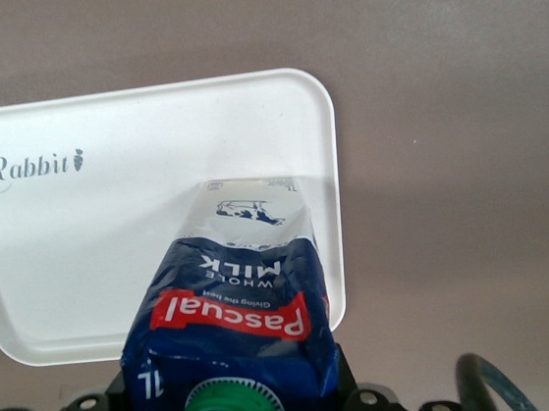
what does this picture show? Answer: A view from above of a gripper at the bottom edge with a blue and white Pascual carton in front of it, partly over a white tray on a brownish-grey surface.
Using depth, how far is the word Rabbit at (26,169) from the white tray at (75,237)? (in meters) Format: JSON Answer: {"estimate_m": 0.063}
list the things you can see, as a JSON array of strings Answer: ["milk carton", "white tray", "black gripper", "dark cable", "brownish-grey surface"]
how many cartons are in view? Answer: just one
